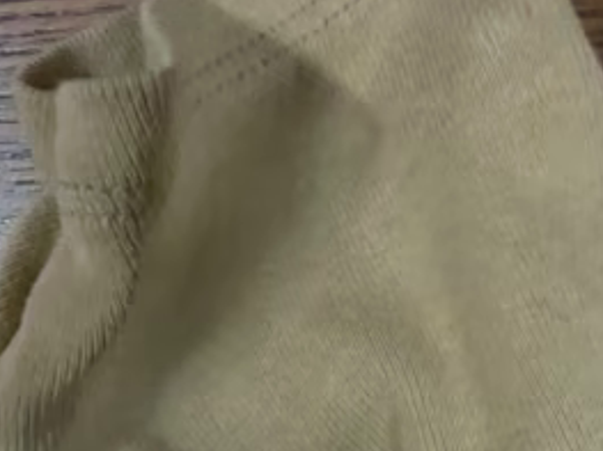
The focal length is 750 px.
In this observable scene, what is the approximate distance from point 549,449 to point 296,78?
0.188ft

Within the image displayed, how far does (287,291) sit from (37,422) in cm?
3.6

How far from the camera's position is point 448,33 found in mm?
93

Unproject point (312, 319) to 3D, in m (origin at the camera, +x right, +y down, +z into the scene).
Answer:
(0.002, 0.013, 0.098)

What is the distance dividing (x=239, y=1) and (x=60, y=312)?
46mm

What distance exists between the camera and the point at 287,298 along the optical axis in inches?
3.91

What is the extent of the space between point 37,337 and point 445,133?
0.191 ft

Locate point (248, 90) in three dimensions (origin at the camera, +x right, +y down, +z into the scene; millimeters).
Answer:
(-6, -17, 98)

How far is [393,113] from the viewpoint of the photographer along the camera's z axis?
0.096 m

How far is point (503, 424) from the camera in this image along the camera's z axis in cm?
9.1

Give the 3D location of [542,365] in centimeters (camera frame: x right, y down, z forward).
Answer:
(3.1, 1.8, 9.1)

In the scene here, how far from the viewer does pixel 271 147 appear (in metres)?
0.099

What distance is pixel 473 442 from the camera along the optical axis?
0.092 m

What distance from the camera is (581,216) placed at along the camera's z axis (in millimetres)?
90

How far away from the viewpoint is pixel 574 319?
0.090 meters

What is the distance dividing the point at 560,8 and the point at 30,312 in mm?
77

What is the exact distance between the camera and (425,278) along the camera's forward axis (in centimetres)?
9.5
